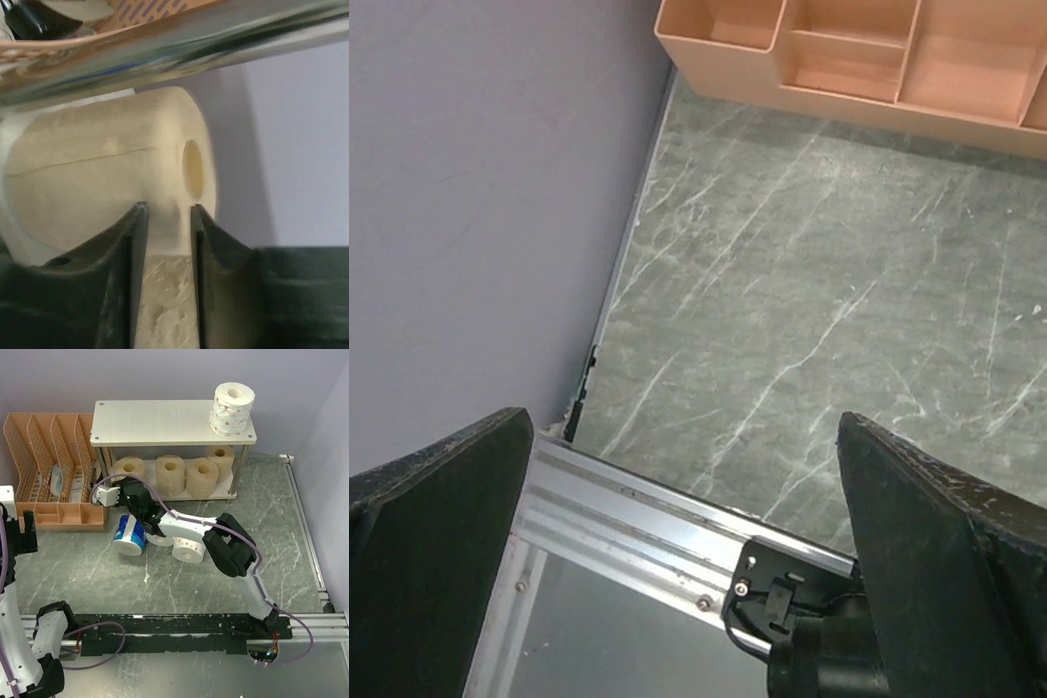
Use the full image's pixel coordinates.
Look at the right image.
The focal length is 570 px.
Query: How far do the fingertips need to slide left or right to match up with the metal rail at (x=663, y=524), in cm? Roughly is fine.
Result: 4 to the left
Query: Find the depth of the metal rail at (x=663, y=524). (in cm) Roughly is fine.
Result: 46
